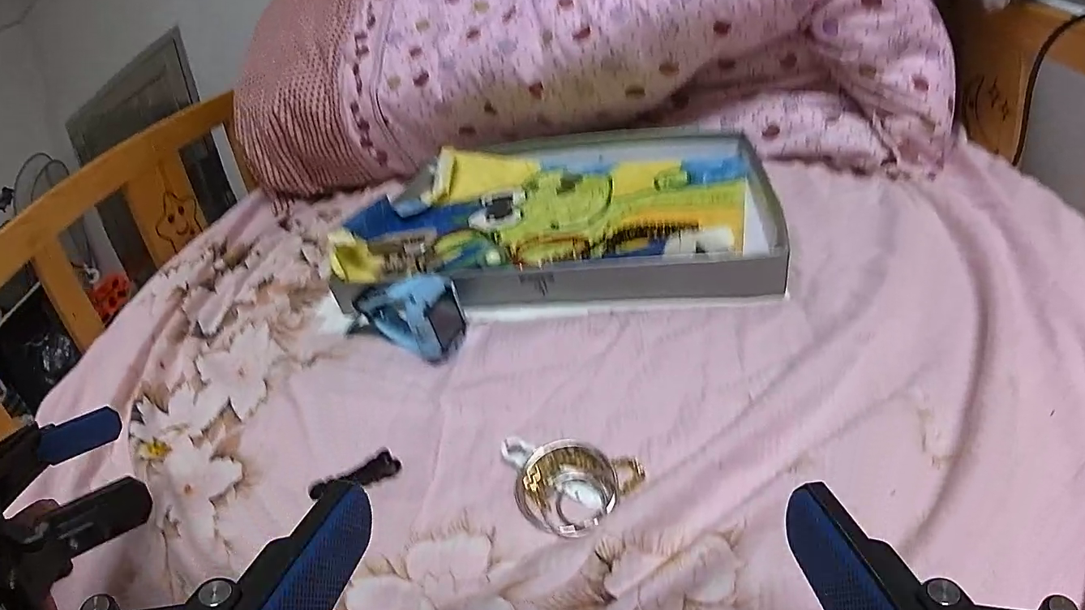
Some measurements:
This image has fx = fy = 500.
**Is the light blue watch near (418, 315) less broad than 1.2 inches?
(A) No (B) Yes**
A

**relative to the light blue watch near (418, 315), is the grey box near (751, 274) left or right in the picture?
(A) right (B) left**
A

